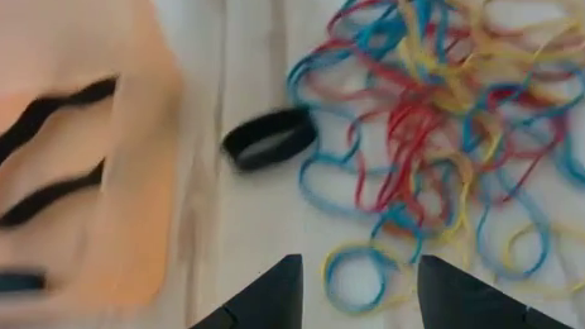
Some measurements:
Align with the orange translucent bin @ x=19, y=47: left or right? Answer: left
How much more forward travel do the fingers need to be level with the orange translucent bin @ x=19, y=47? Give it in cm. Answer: 18.7
